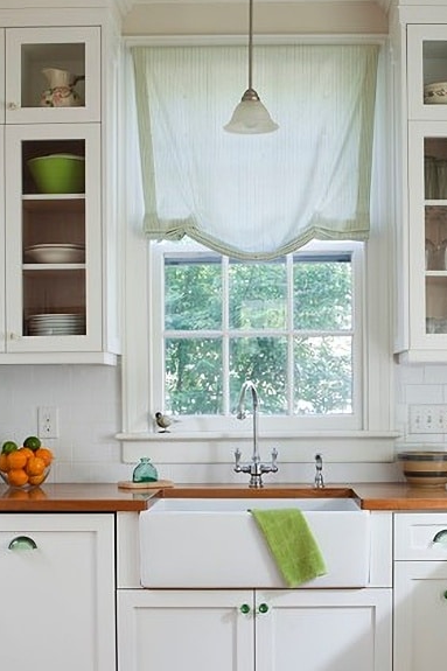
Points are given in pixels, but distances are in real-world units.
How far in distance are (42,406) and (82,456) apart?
242 mm

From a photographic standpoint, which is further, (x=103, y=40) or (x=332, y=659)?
(x=103, y=40)

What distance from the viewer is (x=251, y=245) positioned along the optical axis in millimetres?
3535

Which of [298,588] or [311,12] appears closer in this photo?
[298,588]

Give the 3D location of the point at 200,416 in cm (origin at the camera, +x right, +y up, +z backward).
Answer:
(-9, -31, -360)

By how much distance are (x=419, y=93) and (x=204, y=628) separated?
1938mm

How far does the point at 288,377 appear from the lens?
11.8ft

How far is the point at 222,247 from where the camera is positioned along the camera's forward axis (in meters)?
3.54

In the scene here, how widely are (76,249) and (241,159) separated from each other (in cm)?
71

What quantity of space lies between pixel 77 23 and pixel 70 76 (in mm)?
175

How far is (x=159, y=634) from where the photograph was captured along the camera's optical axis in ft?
9.48

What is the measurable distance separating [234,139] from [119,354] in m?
0.91

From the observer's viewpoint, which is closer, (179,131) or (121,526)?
(121,526)

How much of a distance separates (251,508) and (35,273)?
1.12 metres

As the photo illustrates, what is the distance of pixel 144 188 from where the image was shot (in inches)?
142

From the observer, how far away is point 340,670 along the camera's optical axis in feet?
9.32

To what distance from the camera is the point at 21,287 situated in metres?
3.33

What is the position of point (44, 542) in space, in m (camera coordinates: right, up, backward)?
(-0.56, -0.65, -2.94)

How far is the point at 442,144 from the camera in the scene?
3.28 m

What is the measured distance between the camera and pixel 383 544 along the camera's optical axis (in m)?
2.86

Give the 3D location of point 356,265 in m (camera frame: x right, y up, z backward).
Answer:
(0.51, 0.27, -3.61)
